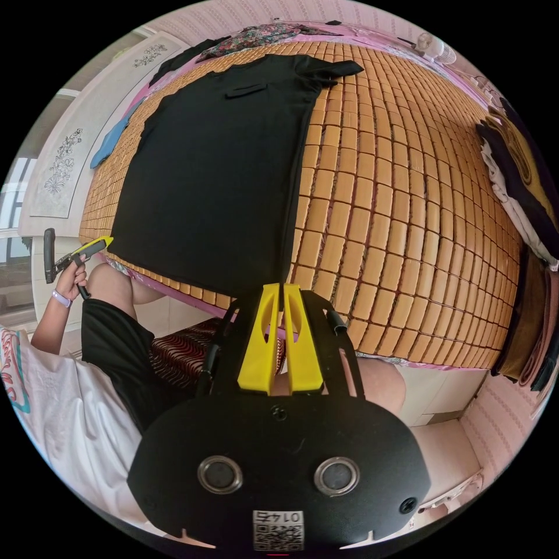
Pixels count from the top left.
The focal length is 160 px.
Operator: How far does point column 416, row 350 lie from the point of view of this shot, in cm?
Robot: 15.7
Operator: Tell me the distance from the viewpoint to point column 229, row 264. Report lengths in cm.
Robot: 20.2
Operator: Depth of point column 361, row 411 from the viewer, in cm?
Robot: 4.2
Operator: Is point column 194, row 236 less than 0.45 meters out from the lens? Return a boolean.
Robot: true
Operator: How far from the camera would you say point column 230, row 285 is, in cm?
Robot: 20.5
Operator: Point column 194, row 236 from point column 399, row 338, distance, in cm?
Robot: 30.5
